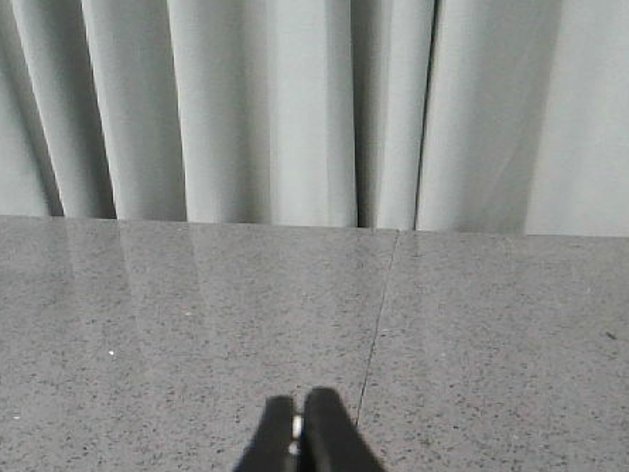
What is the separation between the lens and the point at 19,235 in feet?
2.351

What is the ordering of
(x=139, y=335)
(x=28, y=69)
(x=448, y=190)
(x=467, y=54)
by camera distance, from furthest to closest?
(x=28, y=69), (x=448, y=190), (x=467, y=54), (x=139, y=335)

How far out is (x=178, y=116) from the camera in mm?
762

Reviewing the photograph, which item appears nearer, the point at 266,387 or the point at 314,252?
the point at 266,387

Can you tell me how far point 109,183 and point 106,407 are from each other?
1.404 ft

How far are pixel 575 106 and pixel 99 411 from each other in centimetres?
48.5

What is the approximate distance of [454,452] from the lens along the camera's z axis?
0.391 metres

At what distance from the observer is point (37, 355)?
0.501 meters

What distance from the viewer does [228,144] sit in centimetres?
72.4

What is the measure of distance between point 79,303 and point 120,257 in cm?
9.0

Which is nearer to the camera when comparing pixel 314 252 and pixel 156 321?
pixel 156 321

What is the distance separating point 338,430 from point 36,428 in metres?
0.381

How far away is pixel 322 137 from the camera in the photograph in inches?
26.59

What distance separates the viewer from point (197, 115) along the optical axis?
0.708 metres

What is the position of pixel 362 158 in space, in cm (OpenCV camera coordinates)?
(4.8, -7.7, 69.7)

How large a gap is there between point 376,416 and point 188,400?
120 millimetres

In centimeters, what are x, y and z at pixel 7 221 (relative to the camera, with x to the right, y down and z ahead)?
(-33.3, -1.6, 75.2)

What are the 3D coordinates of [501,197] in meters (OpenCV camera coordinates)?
(0.183, -0.038, 0.691)

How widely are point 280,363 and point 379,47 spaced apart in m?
0.319

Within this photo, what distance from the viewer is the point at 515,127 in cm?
66.6

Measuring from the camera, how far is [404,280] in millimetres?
592

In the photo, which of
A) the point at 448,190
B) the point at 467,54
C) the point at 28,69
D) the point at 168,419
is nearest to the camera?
the point at 168,419

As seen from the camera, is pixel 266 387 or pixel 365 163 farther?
pixel 365 163
